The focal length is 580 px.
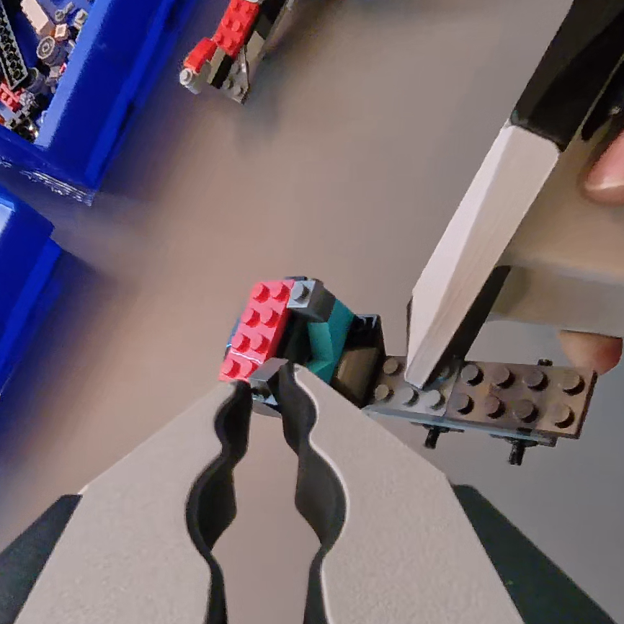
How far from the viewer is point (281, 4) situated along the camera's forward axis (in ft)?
1.08

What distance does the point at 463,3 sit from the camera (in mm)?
311

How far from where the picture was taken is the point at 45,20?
407 mm

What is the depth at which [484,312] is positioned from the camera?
0.17 m

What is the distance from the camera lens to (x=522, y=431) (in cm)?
14.2

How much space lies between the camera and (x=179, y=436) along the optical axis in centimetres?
10.5

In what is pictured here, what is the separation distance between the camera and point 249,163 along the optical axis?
32.6 centimetres

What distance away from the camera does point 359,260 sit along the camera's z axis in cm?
28.3
